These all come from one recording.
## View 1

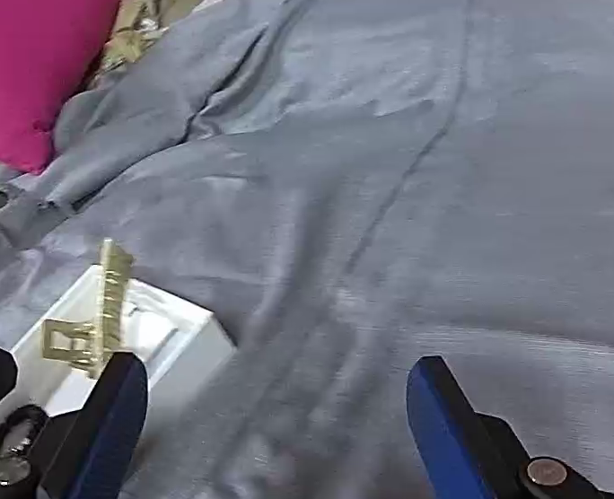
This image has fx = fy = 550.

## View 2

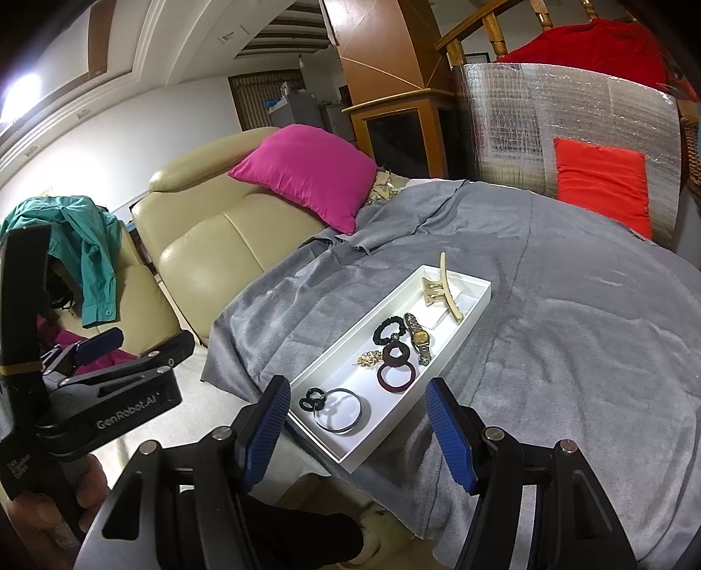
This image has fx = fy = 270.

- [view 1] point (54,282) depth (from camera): 0.462 metres
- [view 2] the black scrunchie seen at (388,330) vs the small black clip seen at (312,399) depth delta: 0.080 metres
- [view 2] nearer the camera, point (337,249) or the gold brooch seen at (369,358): the gold brooch seen at (369,358)
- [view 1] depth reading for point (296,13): 0.623 metres
